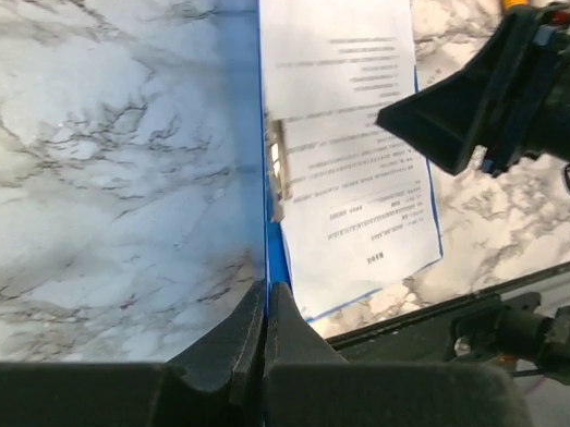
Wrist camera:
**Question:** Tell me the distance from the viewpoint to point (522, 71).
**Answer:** About 24.0 centimeters from the camera.

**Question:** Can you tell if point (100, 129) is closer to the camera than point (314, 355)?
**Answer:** No

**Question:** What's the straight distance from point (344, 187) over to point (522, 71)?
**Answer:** approx 20.4 centimeters

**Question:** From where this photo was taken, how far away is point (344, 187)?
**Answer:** It's roughly 42.2 centimeters from the lens.

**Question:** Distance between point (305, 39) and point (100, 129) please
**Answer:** Roughly 19.7 centimeters.

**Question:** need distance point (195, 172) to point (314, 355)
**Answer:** It comes to 28.5 centimeters.

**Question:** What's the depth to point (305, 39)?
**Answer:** About 39.3 centimeters.

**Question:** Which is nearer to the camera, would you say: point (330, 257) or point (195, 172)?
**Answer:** I'd say point (195, 172).

